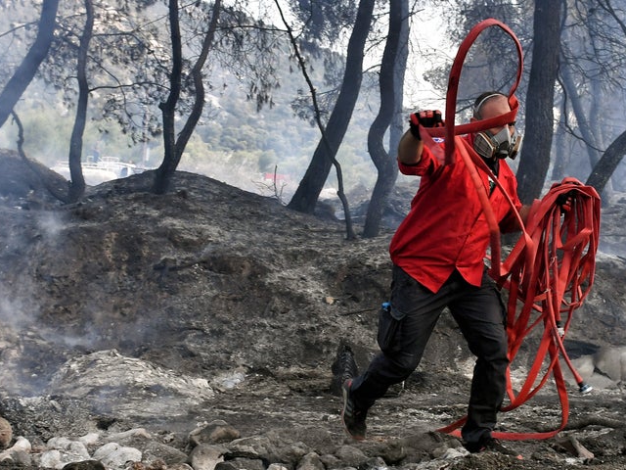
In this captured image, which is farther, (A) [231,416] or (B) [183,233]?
(B) [183,233]

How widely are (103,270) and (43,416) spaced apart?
4383 millimetres

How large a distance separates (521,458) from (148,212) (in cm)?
706

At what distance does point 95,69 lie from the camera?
1718 centimetres

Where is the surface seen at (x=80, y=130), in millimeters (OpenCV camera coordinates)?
(-4132, -1853, 13357)

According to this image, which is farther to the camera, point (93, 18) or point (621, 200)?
point (621, 200)

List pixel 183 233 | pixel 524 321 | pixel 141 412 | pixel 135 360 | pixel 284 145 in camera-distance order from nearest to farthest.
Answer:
pixel 524 321 → pixel 141 412 → pixel 135 360 → pixel 183 233 → pixel 284 145

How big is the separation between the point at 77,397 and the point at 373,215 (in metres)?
6.37

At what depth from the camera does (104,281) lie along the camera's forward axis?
336 inches

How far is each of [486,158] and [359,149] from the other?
207 ft

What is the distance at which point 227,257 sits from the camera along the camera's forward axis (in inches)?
346

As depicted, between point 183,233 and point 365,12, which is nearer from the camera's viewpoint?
point 183,233

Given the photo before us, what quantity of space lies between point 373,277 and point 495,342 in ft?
15.7

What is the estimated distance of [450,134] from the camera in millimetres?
3171

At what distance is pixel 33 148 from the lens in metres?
44.1

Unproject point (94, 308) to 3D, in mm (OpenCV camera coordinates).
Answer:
(-2364, 799, 8120)

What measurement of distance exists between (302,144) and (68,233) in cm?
5580

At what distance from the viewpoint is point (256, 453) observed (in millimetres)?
3807

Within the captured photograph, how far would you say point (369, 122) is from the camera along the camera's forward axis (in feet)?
239

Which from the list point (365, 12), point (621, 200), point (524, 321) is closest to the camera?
point (524, 321)

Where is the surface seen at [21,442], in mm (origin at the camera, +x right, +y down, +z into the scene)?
(-1540, 1091, 3961)

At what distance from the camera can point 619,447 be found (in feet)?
13.8

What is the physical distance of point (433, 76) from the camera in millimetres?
21121
